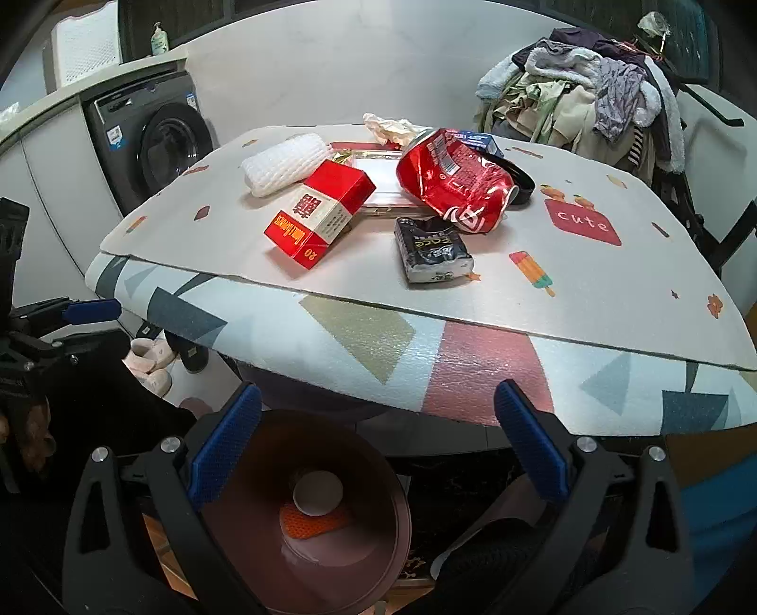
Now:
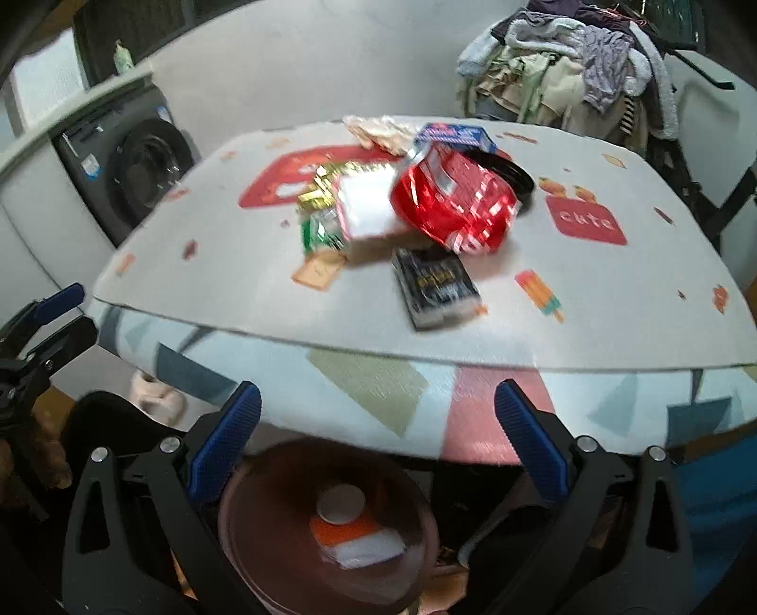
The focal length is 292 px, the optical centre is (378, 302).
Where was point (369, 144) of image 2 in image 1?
[385, 141]
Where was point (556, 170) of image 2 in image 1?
[558, 181]
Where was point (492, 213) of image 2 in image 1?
[490, 193]
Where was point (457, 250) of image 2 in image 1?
[454, 219]
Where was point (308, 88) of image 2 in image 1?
[332, 95]
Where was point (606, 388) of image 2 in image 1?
[599, 363]
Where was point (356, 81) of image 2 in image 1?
[380, 93]
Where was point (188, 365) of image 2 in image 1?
[182, 306]
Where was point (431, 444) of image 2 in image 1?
[414, 393]
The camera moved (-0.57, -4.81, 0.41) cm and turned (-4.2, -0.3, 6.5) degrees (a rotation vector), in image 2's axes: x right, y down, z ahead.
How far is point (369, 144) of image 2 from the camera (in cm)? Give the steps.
In image 1: (385, 141)
Lens distortion: too large to triangulate
Estimated depth ≈ 37.4 cm
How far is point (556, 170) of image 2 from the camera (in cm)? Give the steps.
In image 1: (558, 181)
Lens distortion: too large to triangulate
Estimated depth ≈ 32.4 cm
